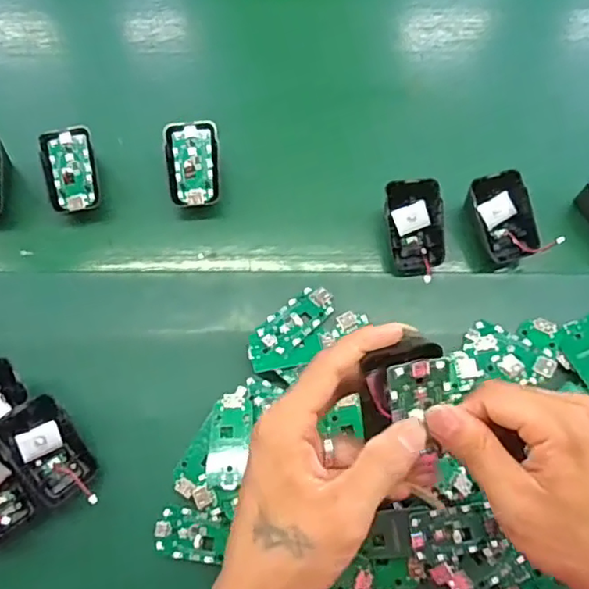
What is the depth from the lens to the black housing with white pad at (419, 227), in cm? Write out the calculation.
Edge pixels: (411, 180), (418, 276)
Actual size across the view ≈ 7.6 cm
Size in the image = sqrt((418 - 411)^2 + (276 - 180)^2) = 96 px
Focal length ≈ 590 px
Distance from the camera = focal length * actual size / size in the image = 590 * 7.6 / 96 = 46.7 cm
